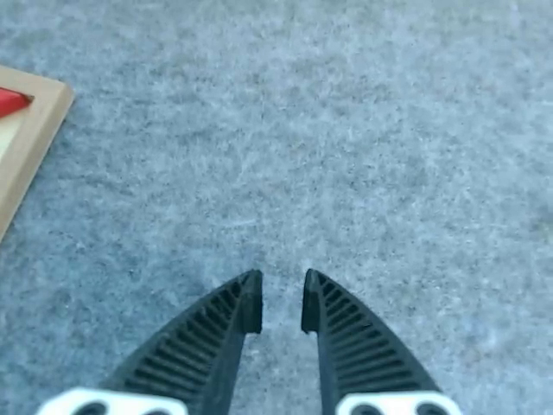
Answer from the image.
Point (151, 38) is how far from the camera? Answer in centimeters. Roughly 19 cm
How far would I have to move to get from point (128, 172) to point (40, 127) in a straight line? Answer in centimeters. Roughly 4 cm
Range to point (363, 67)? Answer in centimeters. Roughly 19 cm
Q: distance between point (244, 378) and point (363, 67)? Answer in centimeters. Roughly 15 cm
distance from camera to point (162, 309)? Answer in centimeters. Roughly 15 cm
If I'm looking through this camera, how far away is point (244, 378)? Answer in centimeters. Roughly 14 cm
